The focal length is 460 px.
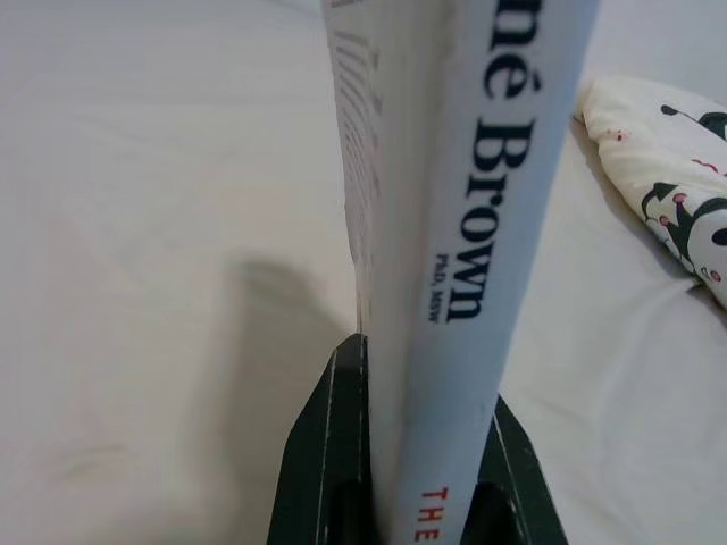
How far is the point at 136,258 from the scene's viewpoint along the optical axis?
31.3 cm

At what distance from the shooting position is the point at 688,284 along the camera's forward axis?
480 millimetres

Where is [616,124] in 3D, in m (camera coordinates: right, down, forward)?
(0.372, -0.217, 0.680)

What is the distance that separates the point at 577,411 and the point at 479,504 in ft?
0.93

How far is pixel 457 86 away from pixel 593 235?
0.54 metres

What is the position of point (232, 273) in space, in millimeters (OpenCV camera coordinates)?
(-94, 2, 322)

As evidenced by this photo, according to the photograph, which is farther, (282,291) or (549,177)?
(282,291)

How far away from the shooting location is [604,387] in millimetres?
336

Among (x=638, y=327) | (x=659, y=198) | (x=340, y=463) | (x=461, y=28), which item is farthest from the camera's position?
(x=659, y=198)

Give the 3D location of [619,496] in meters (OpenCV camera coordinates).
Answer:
(0.150, 0.134, 0.270)

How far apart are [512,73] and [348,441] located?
0.05 metres

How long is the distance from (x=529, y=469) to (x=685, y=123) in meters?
0.85

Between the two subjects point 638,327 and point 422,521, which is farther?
point 638,327

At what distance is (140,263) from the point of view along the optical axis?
1.016ft

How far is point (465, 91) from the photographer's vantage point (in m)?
0.04

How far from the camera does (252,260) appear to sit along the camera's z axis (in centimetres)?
33.7

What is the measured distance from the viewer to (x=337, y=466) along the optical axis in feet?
0.21

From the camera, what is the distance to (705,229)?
0.46 m

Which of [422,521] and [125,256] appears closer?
[422,521]

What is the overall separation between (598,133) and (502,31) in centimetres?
76.4

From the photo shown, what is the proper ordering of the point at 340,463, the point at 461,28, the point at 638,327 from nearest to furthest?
the point at 461,28, the point at 340,463, the point at 638,327

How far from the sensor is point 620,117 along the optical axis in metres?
0.69
